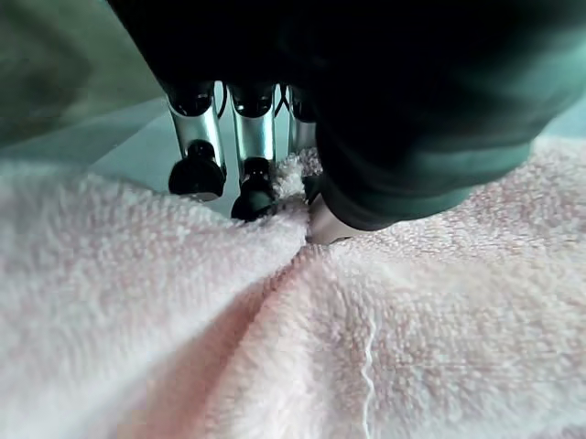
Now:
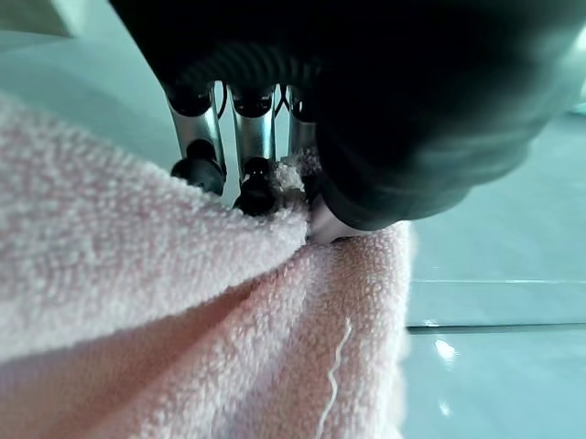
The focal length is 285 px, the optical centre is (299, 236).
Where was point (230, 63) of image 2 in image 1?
on the gripper
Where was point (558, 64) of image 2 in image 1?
on the gripper
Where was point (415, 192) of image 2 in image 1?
on the gripper
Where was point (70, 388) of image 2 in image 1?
out of view
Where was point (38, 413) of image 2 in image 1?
out of view
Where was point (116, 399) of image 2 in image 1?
out of view
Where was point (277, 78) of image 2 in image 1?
on the gripper
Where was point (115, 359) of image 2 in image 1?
out of view
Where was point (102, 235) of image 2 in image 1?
moved
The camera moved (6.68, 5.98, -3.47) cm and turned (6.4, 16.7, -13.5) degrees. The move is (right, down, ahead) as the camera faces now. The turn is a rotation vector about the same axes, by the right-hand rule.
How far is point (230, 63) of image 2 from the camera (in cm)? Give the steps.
Match in image 1: it moves with the camera, so can't triangulate
Estimated depth ≈ 7.5 cm
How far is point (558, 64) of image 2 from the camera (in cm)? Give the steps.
Match in image 1: it moves with the camera, so can't triangulate
Estimated depth ≈ 3.6 cm
